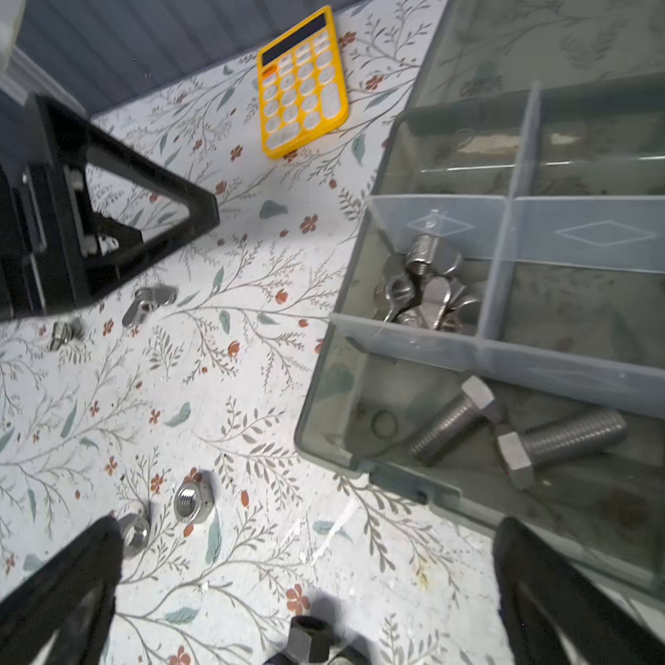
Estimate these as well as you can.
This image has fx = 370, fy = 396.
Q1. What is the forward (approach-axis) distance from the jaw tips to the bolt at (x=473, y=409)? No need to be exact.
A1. 8cm.

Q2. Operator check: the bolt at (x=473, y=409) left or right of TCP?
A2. Right.

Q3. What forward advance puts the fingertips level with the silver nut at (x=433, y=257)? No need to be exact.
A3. 14cm.

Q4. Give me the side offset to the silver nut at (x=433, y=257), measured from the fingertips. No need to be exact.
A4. Right by 7cm.

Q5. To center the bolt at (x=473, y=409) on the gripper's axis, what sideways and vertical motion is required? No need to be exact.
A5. Right by 8cm; down by 3cm.

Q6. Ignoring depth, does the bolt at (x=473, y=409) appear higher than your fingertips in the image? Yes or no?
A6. Yes.

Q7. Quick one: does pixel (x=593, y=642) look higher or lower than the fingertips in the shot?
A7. Lower.

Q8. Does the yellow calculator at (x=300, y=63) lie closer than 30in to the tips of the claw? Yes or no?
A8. Yes.

